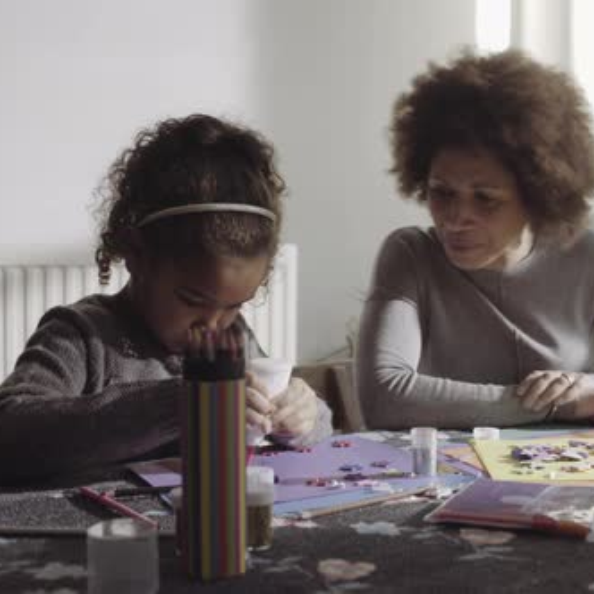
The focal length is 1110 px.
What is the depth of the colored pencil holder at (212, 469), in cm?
84.4
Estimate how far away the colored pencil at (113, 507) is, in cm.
107.2
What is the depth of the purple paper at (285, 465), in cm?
126.9
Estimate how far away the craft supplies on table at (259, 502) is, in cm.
92.8
